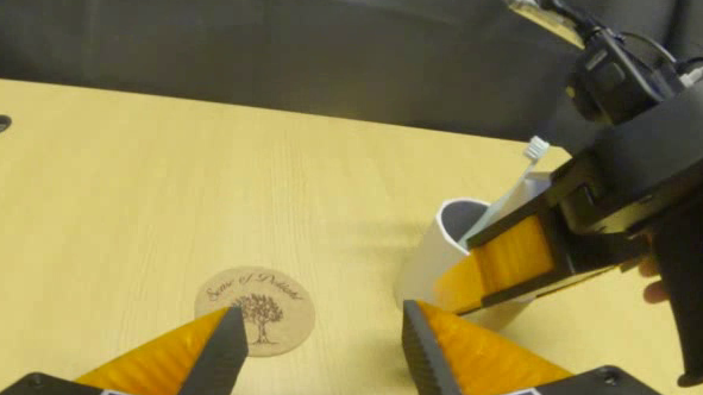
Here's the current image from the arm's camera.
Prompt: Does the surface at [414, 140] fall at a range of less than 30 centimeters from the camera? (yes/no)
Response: no

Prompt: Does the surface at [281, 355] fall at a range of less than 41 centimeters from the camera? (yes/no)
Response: yes

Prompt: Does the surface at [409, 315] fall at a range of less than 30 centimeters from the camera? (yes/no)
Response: yes

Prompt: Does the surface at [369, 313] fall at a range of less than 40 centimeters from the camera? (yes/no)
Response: yes

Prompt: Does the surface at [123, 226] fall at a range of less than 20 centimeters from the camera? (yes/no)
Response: no

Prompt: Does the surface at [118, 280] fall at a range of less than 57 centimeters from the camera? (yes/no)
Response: yes

